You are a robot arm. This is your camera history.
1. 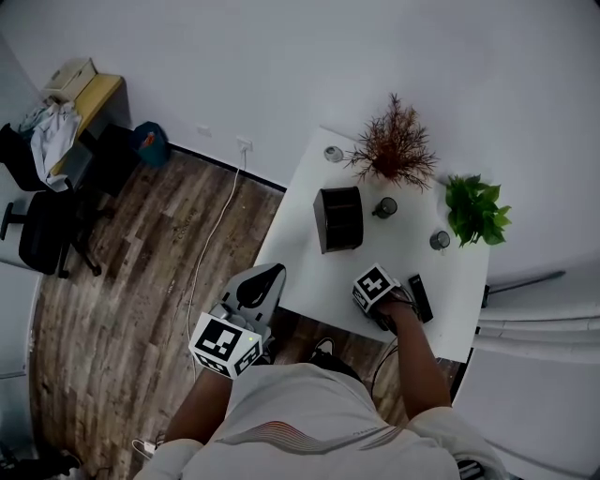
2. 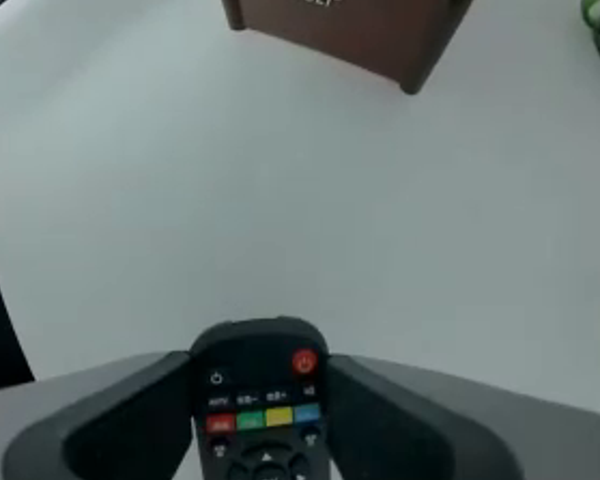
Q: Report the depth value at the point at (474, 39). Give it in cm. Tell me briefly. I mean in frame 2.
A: Depth: 14.9 centimeters.
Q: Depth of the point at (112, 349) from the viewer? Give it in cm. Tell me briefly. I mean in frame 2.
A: Close to 13.6 centimeters.
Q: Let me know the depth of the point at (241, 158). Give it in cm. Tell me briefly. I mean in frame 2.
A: 14.3 centimeters.
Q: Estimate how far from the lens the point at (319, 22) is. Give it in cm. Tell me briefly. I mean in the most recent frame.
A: The depth is 12.5 centimeters.
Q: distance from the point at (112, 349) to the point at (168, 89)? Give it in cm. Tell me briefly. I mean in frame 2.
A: approx 13.3 centimeters
